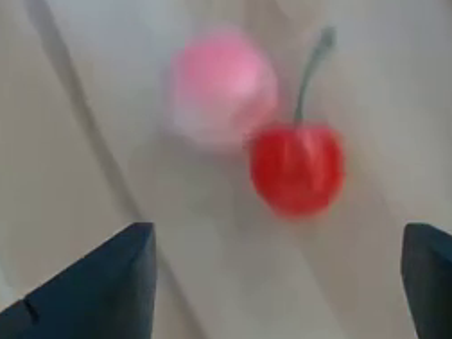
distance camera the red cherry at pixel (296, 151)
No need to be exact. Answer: 6 in
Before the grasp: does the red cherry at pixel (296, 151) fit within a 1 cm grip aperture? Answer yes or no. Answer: no
